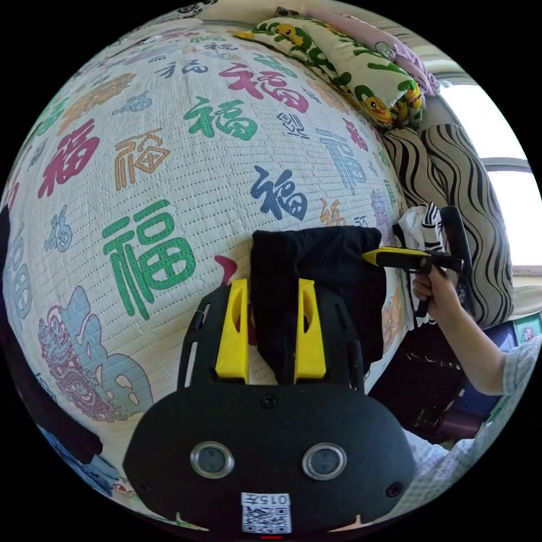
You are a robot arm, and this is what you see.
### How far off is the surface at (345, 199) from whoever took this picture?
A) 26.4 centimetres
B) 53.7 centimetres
A) 26.4 centimetres

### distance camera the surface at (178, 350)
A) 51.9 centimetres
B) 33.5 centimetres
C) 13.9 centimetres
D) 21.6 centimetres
C) 13.9 centimetres

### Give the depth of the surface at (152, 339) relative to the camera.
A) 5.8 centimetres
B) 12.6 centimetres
B) 12.6 centimetres

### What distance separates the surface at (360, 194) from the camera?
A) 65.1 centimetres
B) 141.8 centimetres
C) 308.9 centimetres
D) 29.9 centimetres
D) 29.9 centimetres

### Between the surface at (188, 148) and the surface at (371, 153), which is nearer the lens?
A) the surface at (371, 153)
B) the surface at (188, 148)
B) the surface at (188, 148)

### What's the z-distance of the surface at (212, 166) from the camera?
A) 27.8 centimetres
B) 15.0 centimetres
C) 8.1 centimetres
B) 15.0 centimetres

